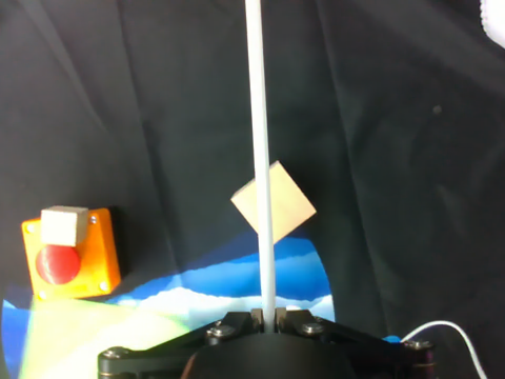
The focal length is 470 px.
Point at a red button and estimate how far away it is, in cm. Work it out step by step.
Pixel: (57, 261)
Edge pixels: (36, 265), (80, 265)
Apparent size = 80 - 36 = 44 px
Real size ~ 3.8 cm
Distance = focal length * real size / apparent size = 470 * 3.8 / 44 = 40.6 cm
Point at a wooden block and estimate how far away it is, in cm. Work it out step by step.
Pixel: (64, 219)
Edge pixels: (65, 206), (65, 245)
Apparent size = 245 - 206 = 39 px
Real size ~ 3.4 cm
Distance = focal length * real size / apparent size = 470 * 3.4 / 39 = 41.0 cm
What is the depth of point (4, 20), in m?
0.488
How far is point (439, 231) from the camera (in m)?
0.521
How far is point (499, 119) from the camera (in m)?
0.512
